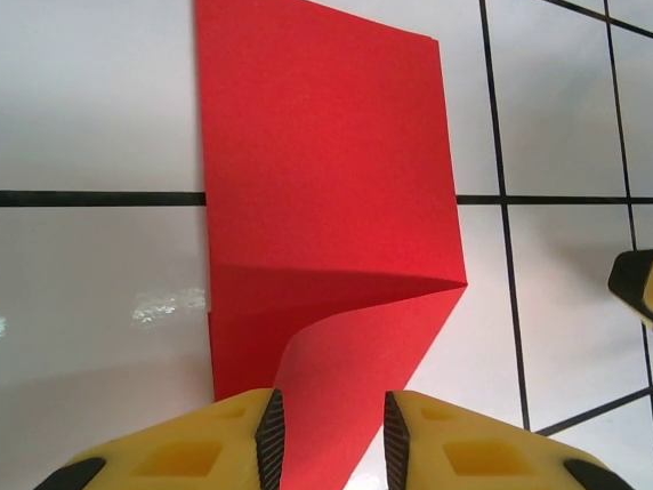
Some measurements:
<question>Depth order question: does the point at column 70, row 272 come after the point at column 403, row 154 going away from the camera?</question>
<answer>No.</answer>
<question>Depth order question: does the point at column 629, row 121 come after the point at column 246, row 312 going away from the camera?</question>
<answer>Yes.</answer>
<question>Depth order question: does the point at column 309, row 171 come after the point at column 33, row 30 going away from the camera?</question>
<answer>Yes.</answer>
